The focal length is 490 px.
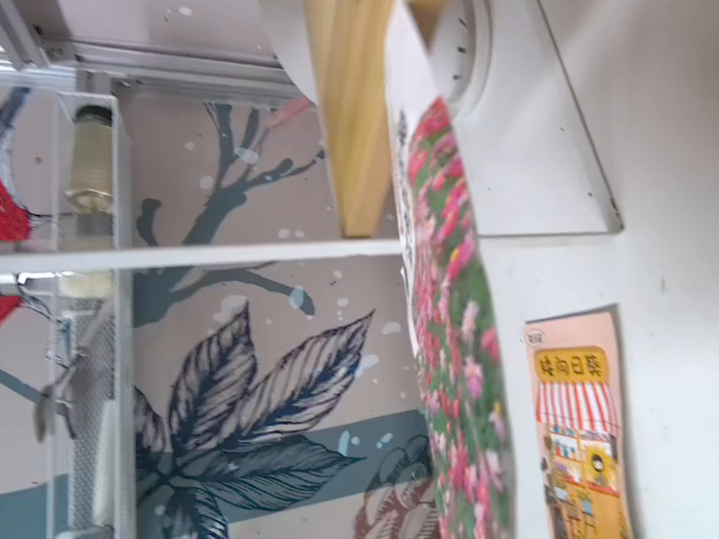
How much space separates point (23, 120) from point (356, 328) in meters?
0.448

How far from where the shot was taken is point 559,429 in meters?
0.325

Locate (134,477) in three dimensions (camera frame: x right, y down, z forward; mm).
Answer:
(-221, 202, 573)

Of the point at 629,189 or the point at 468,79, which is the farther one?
the point at 468,79

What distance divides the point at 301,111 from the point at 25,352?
0.434 m

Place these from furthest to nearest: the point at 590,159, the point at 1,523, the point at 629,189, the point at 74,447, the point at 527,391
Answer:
1. the point at 1,523
2. the point at 74,447
3. the point at 527,391
4. the point at 590,159
5. the point at 629,189

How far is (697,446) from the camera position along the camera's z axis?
210 mm

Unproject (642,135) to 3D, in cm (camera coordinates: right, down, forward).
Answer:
(15.4, -6.9, 24.5)

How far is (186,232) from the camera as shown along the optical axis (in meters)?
0.713

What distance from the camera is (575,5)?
30.1cm

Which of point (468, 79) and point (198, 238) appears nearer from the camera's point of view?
point (468, 79)

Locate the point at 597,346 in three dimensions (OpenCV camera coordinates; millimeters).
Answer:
(147, 44, 281)

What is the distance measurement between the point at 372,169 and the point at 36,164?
2.067ft

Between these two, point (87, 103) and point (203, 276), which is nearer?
point (87, 103)

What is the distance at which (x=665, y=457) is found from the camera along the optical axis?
9.05 inches

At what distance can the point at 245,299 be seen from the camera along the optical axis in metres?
0.698

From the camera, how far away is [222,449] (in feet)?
2.102

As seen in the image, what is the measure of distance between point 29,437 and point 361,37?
0.601 m

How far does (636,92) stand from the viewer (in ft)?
0.820

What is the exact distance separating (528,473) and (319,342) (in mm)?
377

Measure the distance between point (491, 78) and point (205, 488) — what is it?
527 millimetres

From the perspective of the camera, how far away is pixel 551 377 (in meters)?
0.331

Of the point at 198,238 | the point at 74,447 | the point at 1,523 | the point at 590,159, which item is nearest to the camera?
the point at 590,159
